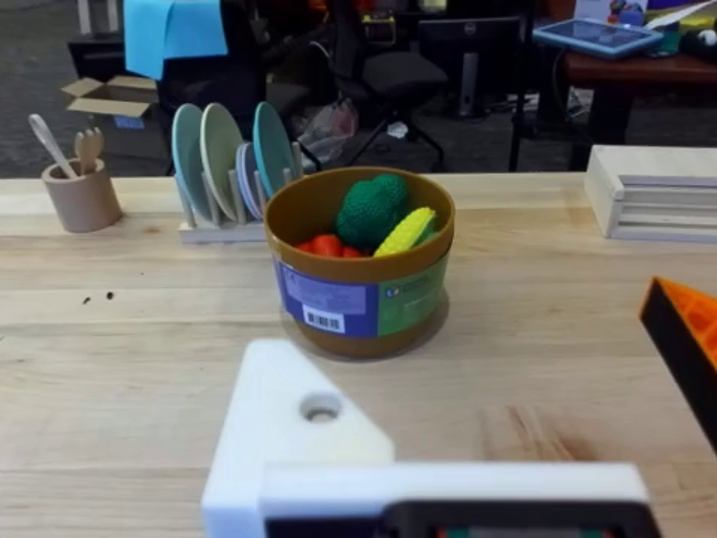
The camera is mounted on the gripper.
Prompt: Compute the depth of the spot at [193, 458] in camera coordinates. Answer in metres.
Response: 0.349 metres

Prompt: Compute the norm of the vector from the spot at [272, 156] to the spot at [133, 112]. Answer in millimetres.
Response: 2553 millimetres

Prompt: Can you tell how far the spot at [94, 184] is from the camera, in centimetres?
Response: 57.3 centimetres

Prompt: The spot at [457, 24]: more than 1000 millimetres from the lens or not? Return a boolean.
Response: True

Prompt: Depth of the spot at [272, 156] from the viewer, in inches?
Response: 20.3 inches

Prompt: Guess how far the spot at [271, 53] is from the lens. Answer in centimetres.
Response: 295.4 centimetres

